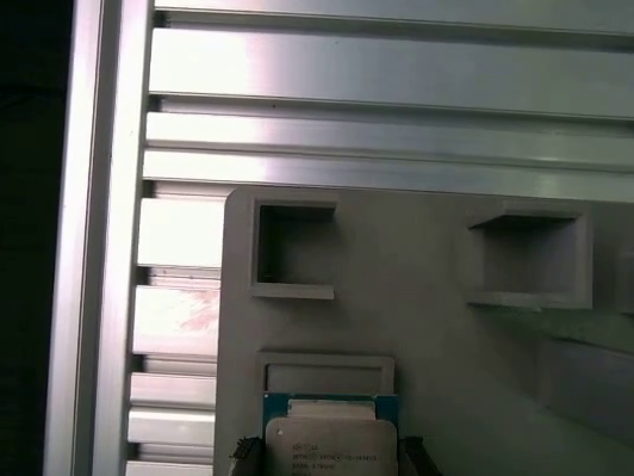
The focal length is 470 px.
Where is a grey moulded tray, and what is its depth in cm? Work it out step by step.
Position in the image: (529, 249)
Edges: (464, 252), (591, 256)
Apparent span = √((591 − 464)² + (256 − 252)²) = 127 px
True span ≈ 5.1 cm
Distance = focal length × true span / apparent span = 470 × 5.1 / 127 = 18.9 cm
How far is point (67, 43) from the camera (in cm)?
104.4
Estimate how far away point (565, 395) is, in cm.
19.0
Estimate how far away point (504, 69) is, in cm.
21.7
